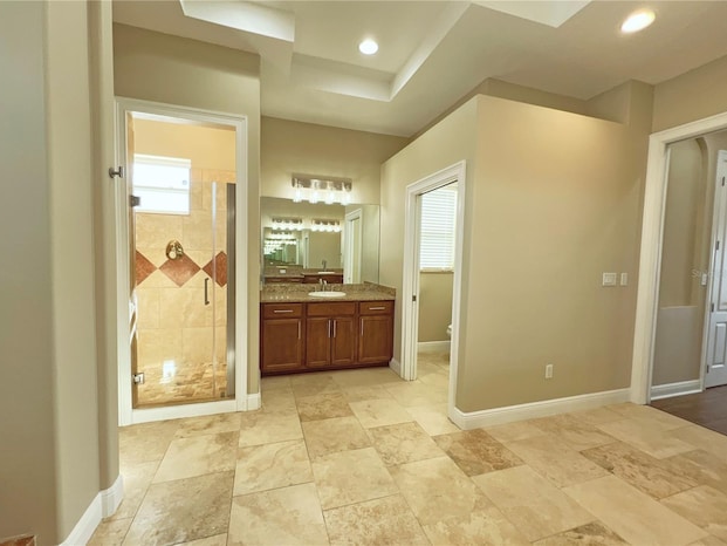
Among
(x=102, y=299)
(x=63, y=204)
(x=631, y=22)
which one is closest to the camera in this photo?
(x=63, y=204)

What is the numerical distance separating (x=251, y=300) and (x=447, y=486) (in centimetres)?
201

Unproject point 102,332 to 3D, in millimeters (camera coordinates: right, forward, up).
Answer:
(-1317, 1496, -298)

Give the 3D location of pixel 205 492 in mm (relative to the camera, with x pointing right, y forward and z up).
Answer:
(-913, 1718, -1267)

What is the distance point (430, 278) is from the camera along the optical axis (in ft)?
15.0

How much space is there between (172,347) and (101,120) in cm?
263

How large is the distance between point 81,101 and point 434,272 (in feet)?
13.3

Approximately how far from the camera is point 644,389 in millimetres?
3002

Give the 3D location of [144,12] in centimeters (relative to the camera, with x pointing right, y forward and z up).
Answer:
(-153, 208, 182)

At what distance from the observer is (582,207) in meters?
2.71

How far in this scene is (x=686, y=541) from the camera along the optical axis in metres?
1.50

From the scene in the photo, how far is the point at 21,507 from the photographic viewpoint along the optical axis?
117 centimetres

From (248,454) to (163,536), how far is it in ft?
2.15

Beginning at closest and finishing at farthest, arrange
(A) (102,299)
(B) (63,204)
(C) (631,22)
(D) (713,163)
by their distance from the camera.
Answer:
(B) (63,204), (A) (102,299), (C) (631,22), (D) (713,163)

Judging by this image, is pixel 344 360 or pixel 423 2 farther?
pixel 344 360

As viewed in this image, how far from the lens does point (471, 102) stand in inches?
92.5

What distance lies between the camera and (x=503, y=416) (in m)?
2.58

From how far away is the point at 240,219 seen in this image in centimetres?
254

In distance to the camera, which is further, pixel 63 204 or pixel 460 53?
pixel 460 53

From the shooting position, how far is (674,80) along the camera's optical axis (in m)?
2.76

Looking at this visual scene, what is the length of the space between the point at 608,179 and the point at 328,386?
3394 millimetres

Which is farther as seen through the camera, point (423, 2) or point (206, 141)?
point (206, 141)

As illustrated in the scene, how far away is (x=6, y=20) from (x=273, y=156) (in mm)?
2649
